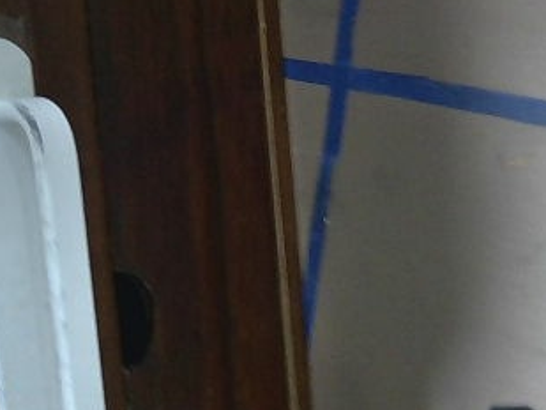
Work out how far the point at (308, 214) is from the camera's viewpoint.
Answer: ~403mm
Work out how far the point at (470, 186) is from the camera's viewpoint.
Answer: ~349mm
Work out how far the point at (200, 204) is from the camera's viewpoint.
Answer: ~360mm
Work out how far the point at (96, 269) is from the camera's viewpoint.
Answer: ~315mm
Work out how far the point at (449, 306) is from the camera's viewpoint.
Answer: ~362mm
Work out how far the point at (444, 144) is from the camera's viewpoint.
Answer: ~354mm
